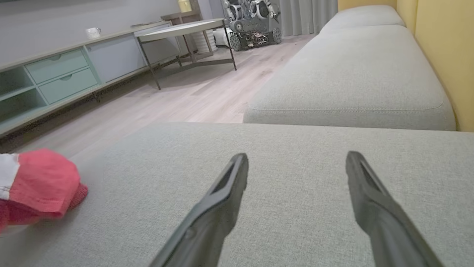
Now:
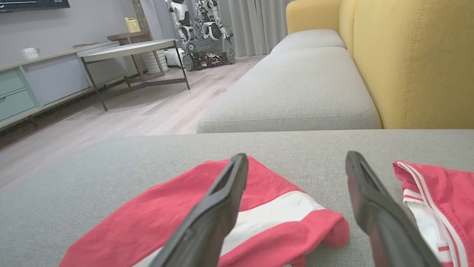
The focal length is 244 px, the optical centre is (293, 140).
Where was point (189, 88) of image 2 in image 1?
[236, 69]
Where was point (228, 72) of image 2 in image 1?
[273, 52]
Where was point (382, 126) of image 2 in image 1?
[458, 124]
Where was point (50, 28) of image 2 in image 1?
[110, 9]
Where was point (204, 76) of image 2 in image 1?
[250, 56]
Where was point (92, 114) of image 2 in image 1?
[147, 92]
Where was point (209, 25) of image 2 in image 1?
[257, 3]
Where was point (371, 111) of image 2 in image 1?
[445, 106]
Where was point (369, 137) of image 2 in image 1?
[454, 145]
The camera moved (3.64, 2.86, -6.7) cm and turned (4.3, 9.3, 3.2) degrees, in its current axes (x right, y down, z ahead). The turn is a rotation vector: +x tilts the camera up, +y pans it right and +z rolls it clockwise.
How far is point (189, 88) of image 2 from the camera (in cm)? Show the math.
Match in image 1: (236, 69)
Lens distortion: small
Without the rotation = (236, 69) rotated by (-4.3, -9.3, -3.2) degrees = (190, 90)
Disparity in y = 90 - 88 = 2 px, too small to triangulate
Estimated depth: about 238.4 cm
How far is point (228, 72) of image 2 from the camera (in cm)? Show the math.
Match in image 1: (273, 52)
Lens distortion: small
Without the rotation = (273, 52) rotated by (-4.3, -9.3, -3.2) degrees = (229, 72)
Disparity in x = 229 - 228 = 1 px, too small to triangulate
Estimated depth: about 289.5 cm
